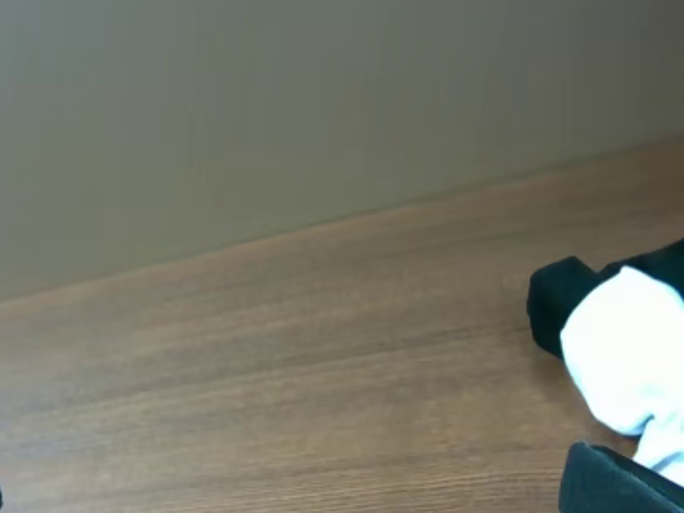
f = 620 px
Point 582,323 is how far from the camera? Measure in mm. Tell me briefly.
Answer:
The camera is separated from point 582,323 by 343 mm.
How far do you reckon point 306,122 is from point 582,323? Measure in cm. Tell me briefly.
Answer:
Taking depth into account, point 306,122 and point 582,323 are 33.2 cm apart.
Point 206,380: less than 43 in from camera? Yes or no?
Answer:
Yes
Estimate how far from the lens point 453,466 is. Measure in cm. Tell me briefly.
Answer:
Seen from the camera, point 453,466 lies at a depth of 32.9 cm.
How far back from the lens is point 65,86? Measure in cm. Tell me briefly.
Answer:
Relative to the camera, point 65,86 sits at a depth of 56.6 cm.
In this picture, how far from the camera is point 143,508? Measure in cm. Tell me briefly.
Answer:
In camera coordinates, point 143,508 has a depth of 35.3 cm.
